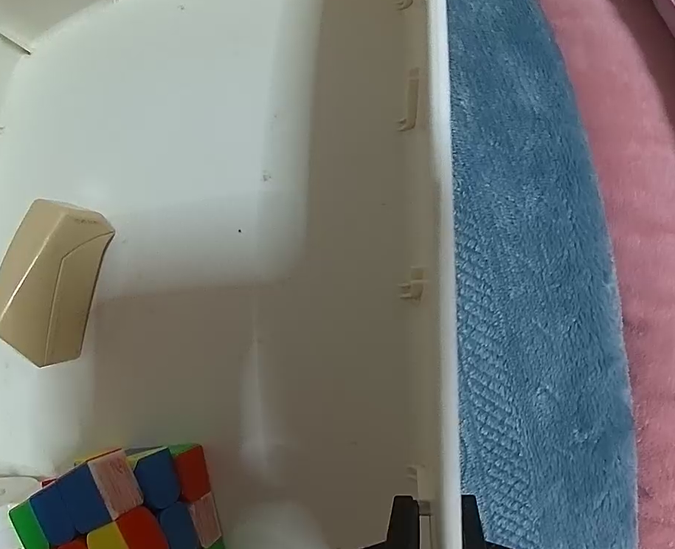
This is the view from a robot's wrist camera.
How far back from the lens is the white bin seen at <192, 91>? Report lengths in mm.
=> 176
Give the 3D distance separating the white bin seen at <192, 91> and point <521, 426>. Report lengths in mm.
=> 183
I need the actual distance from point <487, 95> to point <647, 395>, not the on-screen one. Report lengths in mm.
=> 246
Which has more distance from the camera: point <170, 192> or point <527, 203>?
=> point <170, 192>
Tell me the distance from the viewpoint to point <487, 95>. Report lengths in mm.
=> 153
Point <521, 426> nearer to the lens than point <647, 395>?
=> yep
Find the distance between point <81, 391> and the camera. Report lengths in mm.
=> 169
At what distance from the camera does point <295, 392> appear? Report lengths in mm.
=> 150
